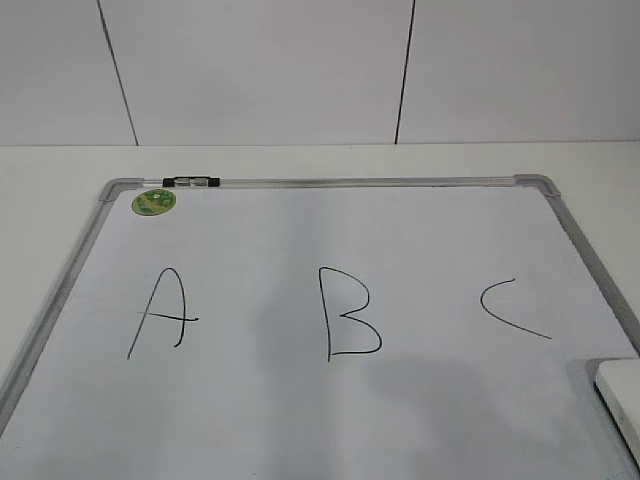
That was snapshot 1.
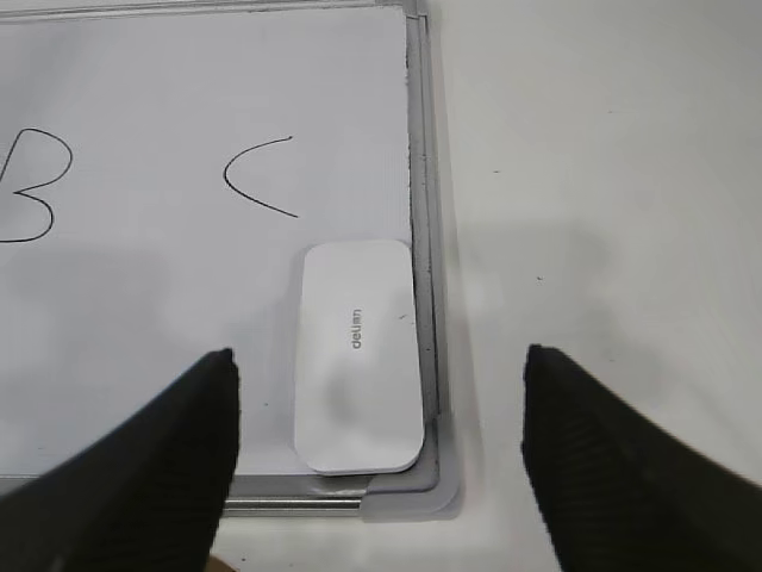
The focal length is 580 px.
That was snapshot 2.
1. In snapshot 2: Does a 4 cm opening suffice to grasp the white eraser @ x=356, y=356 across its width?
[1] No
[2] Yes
1
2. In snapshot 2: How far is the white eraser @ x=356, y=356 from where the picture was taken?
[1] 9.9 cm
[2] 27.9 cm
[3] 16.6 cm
2
